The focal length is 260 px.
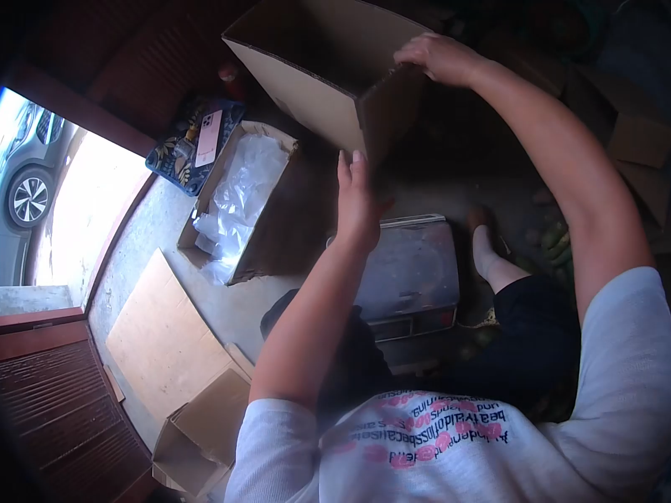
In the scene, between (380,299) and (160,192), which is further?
(160,192)

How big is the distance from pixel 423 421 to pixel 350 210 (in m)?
0.261

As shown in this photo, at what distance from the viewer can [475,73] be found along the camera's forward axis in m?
0.211

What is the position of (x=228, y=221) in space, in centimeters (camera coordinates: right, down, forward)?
(-25.3, -6.9, 57.0)

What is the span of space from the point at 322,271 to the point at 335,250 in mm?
27

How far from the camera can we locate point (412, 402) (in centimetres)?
27.9

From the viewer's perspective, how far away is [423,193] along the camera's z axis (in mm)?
724

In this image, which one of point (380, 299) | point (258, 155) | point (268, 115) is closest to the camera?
point (258, 155)

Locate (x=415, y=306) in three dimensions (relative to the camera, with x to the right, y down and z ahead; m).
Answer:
(0.202, 0.141, 0.624)

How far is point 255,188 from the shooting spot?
19.44 inches

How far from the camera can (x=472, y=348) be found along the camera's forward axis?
2.088ft

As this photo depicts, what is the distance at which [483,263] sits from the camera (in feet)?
1.975

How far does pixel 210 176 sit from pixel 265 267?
11.53 inches

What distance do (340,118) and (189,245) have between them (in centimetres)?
45.9

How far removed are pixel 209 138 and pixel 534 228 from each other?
99.9cm

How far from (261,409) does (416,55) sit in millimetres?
445

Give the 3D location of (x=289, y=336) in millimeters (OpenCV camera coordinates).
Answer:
(-52, 93, 271)

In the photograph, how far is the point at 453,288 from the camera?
610mm

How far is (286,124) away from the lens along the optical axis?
80.3 centimetres

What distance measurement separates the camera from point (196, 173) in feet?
1.962

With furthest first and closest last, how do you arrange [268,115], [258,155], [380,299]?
[268,115], [380,299], [258,155]

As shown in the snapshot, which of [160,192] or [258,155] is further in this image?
[160,192]
